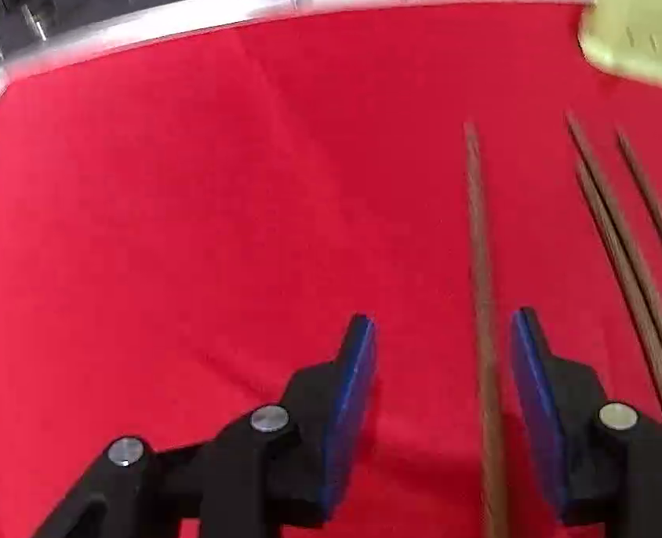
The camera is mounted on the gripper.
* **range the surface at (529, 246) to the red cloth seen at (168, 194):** 7.0 in.
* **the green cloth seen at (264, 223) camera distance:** Not in frame.
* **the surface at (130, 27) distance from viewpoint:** 14.5 in.
